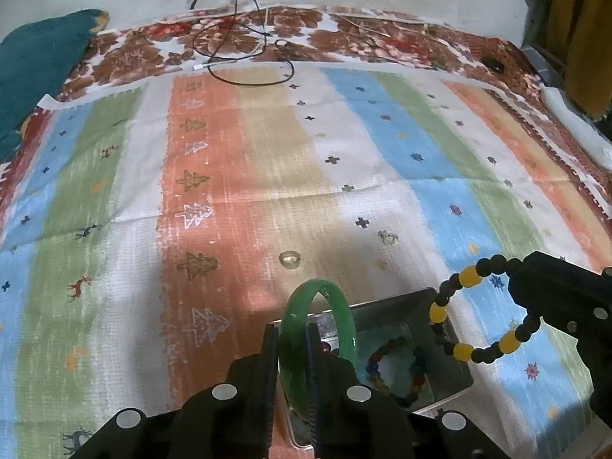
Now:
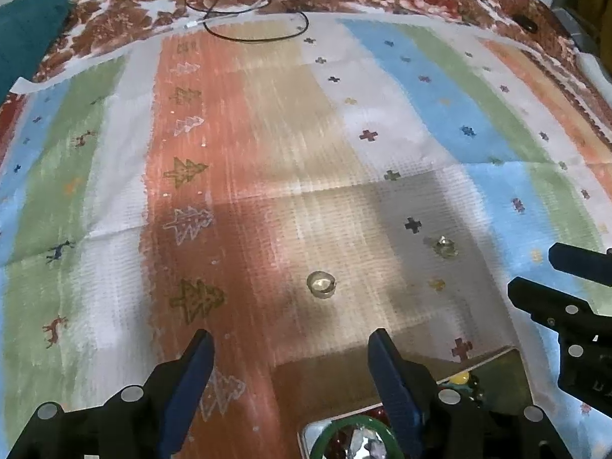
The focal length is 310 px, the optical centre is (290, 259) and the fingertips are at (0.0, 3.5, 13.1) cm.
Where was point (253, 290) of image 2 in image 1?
[239, 261]
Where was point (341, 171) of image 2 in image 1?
[309, 184]
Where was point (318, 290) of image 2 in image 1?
[287, 264]
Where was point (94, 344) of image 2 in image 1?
[112, 297]
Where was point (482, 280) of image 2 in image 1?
[419, 263]
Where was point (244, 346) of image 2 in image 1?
[231, 297]
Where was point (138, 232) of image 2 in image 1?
[155, 218]
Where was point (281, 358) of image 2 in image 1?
[258, 306]
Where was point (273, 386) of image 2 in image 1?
[251, 325]
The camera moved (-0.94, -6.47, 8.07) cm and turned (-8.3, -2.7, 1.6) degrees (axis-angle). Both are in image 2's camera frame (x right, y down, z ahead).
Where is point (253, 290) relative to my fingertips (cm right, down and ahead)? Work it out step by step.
In image 1: (239, 261)
Lens distortion: small
With the camera's turn undone = (239, 261) rotated by (8.3, 2.7, -1.6) degrees = (253, 217)
Parallax in y = 217 - 290 = -73 px
Pixels from centre = 217 - 259 = -42 px
Depth = (focal length · move down - pixels from centre · move ahead) / parallax = (310 · (-6.47) - (-42) · 8.07) / (-73) = (-2005.7 - (-338.94)) / (-73) = -1666.76 / (-73) = 22.8 cm
Right of the camera = (x - centre x) · depth / focal length = (253 - 290) · 22.8 / 310 = -2.7 cm
Down from the camera = (y - centre y) · depth / focal length = (290 - 259) · 22.8 / 310 = 2.3 cm
Offset = (right, down, depth) - fingertips = (-2.7, 2.3, 22.8) - (0.0, 3.5, 13.1) = (-2.7, -1.2, 9.7) cm
Between the fingers? no
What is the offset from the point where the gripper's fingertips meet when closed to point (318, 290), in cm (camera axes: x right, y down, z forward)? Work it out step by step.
In image 1: (287, 264)
Lens distortion: small
With the camera's turn undone = (287, 264) rotated by (8.3, 2.7, -1.6) degrees = (301, 219)
Parallax in y = 219 - 290 = -71 px
Pixels from centre = 219 - 259 = -40 px
Depth = (focal length · move down - pixels from centre · move ahead) / parallax = (310 · (-6.47) - (-40) · 8.07) / (-71) = (-2005.7 - (-322.8)) / (-71) = -1682.9 / (-71) = 23.7 cm
Right of the camera = (x - centre x) · depth / focal length = (318 - 290) · 23.7 / 310 = 2.1 cm
Down from the camera = (y - centre y) · depth / focal length = (290 - 259) · 23.7 / 310 = 2.4 cm
Offset = (right, down, depth) - fingertips = (2.1, 2.4, 23.7) - (0.0, 3.5, 13.1) = (2.1, -1.1, 10.6) cm
Between the fingers? no
